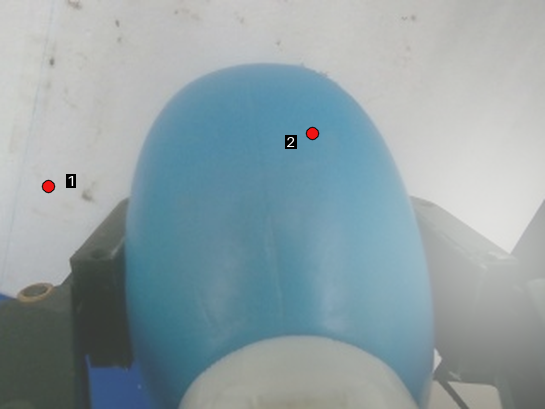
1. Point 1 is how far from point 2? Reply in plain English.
Best guess: 19.0 centimetres.
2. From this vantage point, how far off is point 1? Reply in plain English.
The camera is 20.7 centimetres from point 1.
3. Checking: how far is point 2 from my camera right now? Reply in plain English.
8.0 centimetres from the camera.
